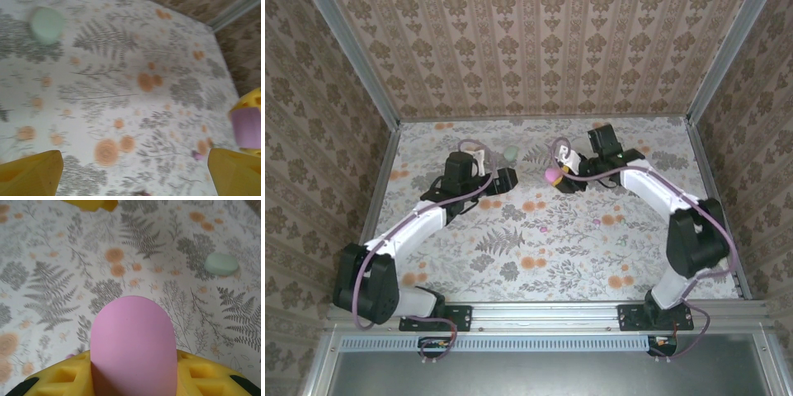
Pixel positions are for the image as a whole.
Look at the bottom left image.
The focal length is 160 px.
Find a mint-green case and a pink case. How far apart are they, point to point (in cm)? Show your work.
Mint-green case: at (221, 264), depth ≈ 30.2 cm
Pink case: at (134, 339), depth ≈ 7.1 cm
Difference across the image ≈ 19.0 cm
Depth difference = 30.2 − 7.1 = 23.1 cm
Straight-line distance = √(difference across the image² + depth difference²) = √(19.0² + 23.1²) = 29.9 cm
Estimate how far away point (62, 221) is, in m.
0.387
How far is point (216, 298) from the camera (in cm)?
29.7
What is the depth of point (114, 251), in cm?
34.5
